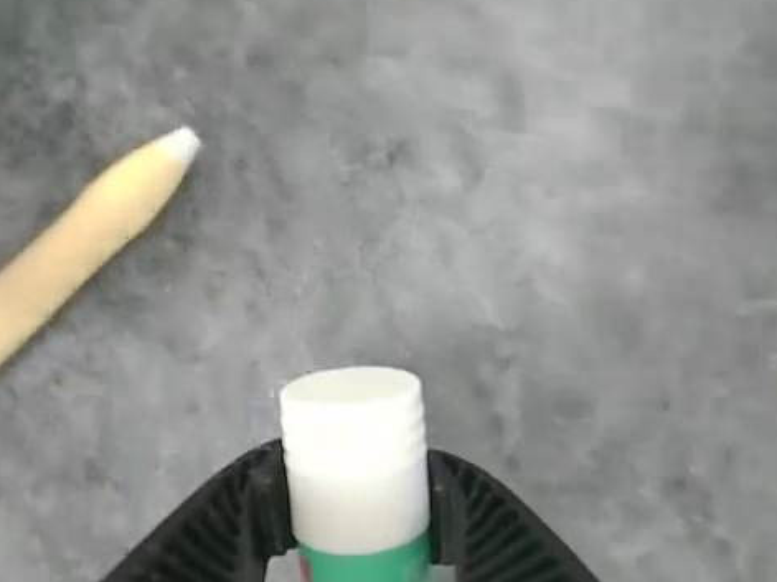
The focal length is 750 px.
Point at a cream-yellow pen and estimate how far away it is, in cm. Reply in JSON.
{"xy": [126, 197], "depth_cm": 13.2}
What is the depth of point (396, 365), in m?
0.155
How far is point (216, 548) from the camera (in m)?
0.101
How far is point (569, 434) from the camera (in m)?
0.163
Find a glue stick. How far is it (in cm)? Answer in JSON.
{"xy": [353, 422], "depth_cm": 10.7}
